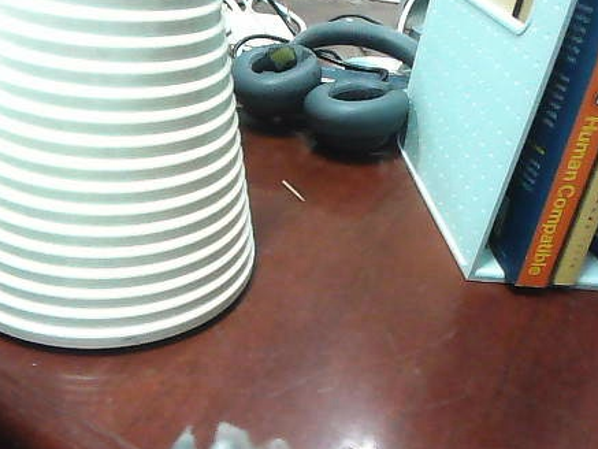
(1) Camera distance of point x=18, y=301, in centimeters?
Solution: 27 cm
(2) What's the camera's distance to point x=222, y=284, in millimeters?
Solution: 309 mm
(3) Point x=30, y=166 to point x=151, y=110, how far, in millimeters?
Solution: 54 mm
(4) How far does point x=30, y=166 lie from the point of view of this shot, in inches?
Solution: 10 in
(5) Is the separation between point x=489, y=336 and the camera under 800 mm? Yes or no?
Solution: Yes
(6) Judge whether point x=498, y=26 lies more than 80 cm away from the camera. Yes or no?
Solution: No
